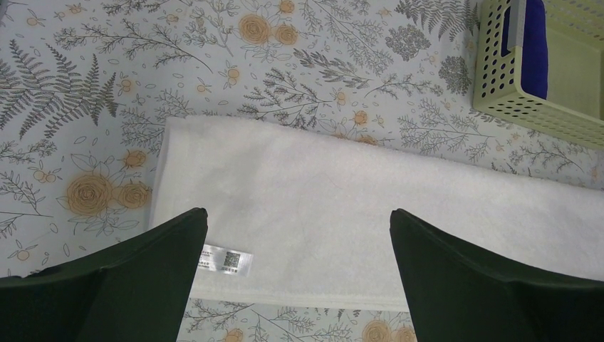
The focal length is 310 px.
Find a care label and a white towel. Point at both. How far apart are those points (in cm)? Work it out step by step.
Care label: pixel (221, 260), depth ≈ 33.4 cm
White towel: pixel (298, 190), depth ≈ 36.6 cm
Gap across the image ≈ 11.3 cm
Depth gap = 36.6 - 33.4 = 3.2 cm
Straight-line distance = √(gap across the image² + depth gap²) = √(11.3² + 3.2²) = 11.7 cm
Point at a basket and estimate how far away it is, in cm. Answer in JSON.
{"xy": [567, 115], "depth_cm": 41.7}
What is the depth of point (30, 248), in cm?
29.0
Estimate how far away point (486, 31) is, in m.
0.46
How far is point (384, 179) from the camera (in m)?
0.40
